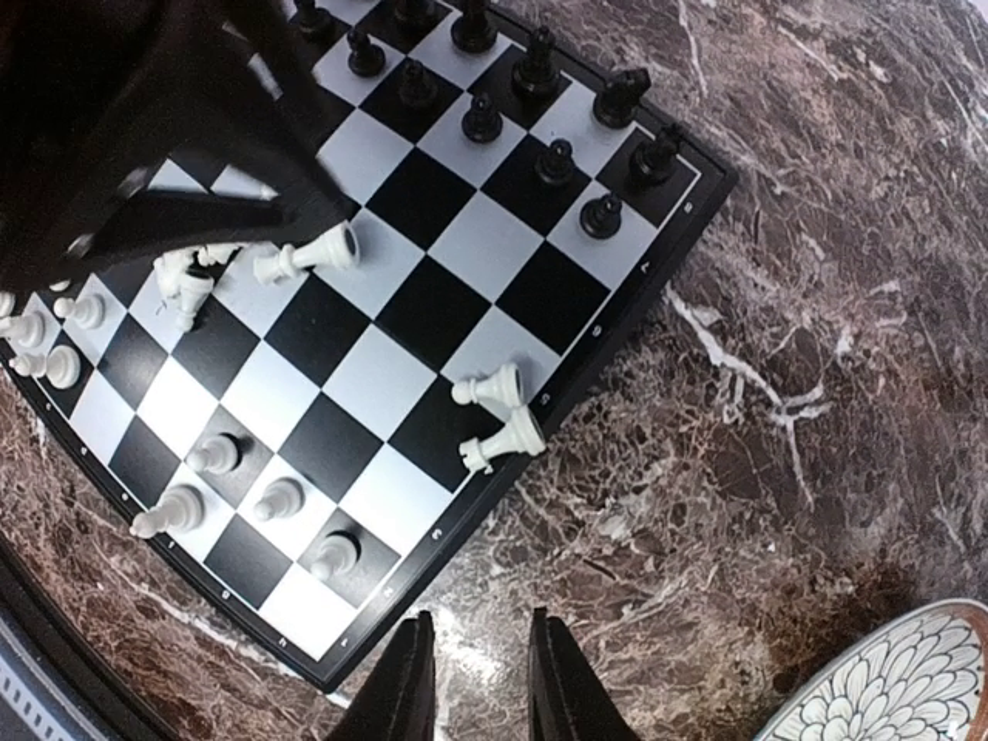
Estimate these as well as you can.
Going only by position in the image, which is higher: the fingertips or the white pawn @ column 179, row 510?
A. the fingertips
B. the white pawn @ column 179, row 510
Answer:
B
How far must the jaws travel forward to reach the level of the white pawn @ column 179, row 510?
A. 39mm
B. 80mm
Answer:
B
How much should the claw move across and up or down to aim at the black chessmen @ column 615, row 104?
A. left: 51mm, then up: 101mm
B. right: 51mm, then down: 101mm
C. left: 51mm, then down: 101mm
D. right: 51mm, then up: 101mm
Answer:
D
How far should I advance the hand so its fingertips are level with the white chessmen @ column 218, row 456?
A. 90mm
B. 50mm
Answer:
A
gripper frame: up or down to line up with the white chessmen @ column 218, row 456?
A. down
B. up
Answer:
A
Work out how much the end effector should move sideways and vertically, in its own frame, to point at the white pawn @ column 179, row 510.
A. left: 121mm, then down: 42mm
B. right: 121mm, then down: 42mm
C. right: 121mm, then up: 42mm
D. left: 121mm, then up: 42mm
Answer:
A
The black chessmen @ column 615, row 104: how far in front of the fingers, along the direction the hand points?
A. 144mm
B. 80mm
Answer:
A
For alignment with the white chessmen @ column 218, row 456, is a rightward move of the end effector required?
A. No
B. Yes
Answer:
A
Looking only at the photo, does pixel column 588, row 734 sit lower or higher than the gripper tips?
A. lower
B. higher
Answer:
A
